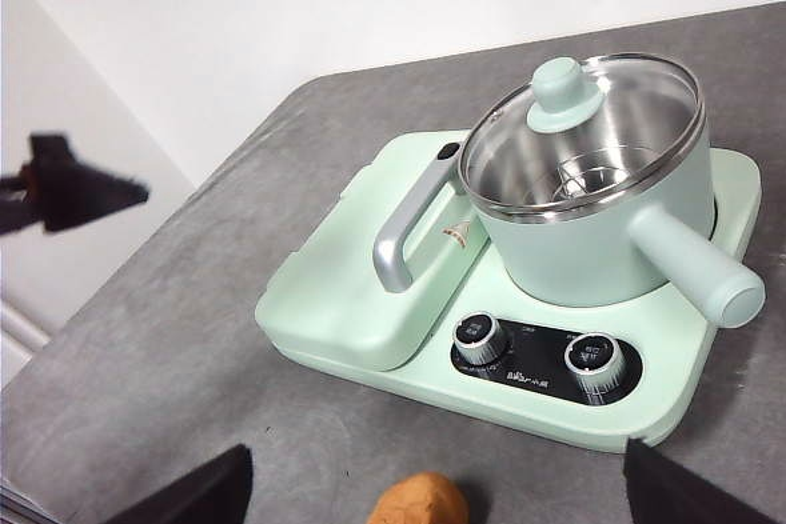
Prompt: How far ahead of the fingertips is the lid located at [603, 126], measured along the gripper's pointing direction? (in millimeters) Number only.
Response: 318

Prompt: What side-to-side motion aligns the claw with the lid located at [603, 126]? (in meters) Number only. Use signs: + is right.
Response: 0.111

